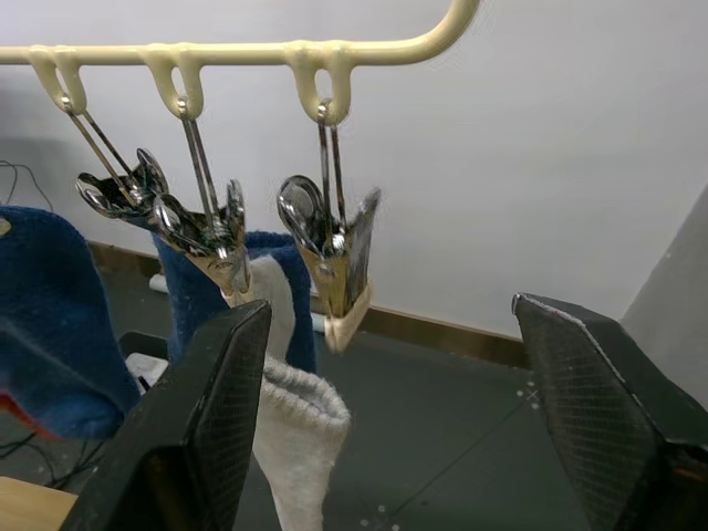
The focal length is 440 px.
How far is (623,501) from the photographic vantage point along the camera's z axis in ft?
0.218

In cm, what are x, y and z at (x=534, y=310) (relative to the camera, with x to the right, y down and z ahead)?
(4.1, 1.0, 9.8)

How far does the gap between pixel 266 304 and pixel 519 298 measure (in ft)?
0.206

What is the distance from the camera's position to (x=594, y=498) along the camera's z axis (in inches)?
2.84

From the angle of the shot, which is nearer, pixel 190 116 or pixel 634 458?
pixel 634 458

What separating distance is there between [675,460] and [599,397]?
0.044 ft

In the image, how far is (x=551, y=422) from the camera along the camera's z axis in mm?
88

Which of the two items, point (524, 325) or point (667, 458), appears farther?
point (524, 325)

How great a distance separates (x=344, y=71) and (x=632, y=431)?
0.495ft

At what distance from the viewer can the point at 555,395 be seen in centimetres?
8.6

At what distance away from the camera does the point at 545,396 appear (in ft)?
0.299

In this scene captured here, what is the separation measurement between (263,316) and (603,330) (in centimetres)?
6.9

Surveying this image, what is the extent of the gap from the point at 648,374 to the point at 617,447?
12 mm

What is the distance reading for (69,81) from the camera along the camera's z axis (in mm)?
206

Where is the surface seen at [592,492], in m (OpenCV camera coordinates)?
(0.040, 0.039, 0.073)

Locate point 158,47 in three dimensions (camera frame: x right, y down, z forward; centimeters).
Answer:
(-8.2, -9.2, 18.0)

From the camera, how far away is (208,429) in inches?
2.49

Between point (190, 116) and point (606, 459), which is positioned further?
point (190, 116)

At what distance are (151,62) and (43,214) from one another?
0.128 metres

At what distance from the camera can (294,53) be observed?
16.4 cm

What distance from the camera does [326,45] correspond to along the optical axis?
0.526 ft

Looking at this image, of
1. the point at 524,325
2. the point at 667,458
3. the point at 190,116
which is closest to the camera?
the point at 667,458

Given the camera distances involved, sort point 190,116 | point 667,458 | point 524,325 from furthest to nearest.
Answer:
point 190,116 > point 524,325 > point 667,458
